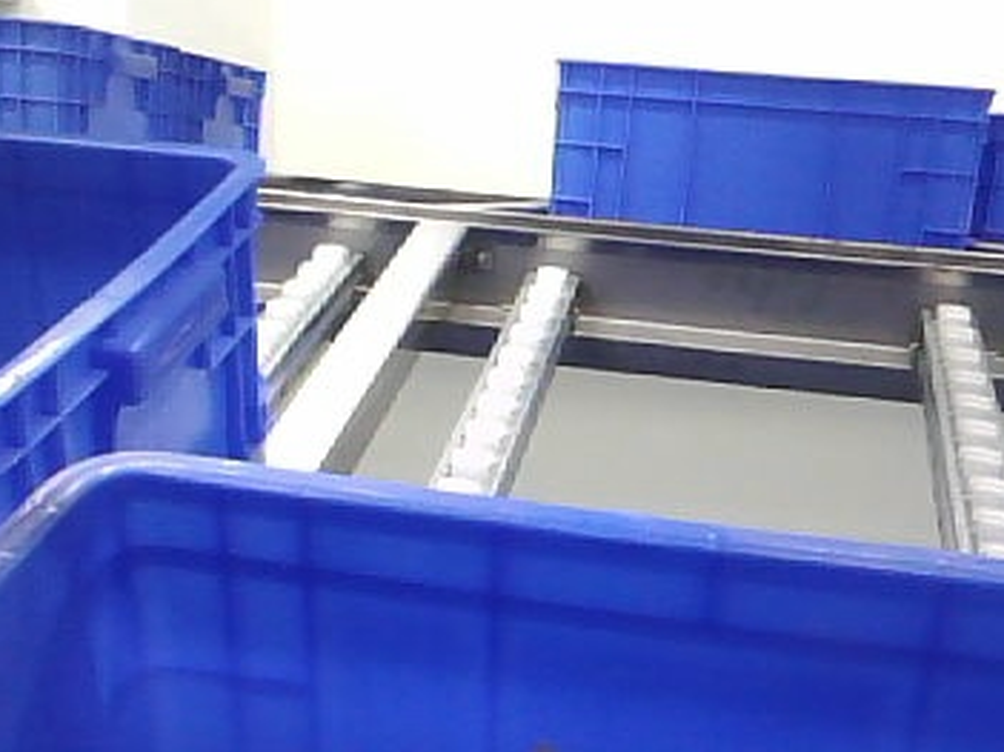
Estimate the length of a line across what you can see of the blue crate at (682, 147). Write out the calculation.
Physical span ~ 42.6 cm
Edges: (555, 138), (978, 169)
Apparent span = sqrt((978 - 555)**2 + (169 - 138)**2) = 424 px
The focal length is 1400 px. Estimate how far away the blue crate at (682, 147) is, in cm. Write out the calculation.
Depth = focal length * physical span / apparent span = 1400 * 42.6 / 424 = 140.7 cm
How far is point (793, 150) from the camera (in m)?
1.438
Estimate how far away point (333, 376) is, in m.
0.889
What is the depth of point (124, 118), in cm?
155.9
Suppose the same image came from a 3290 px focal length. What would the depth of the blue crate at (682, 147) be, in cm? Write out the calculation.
Depth = focal length * physical span / apparent span = 3290 * 42.6 / 424 = 330.6 cm
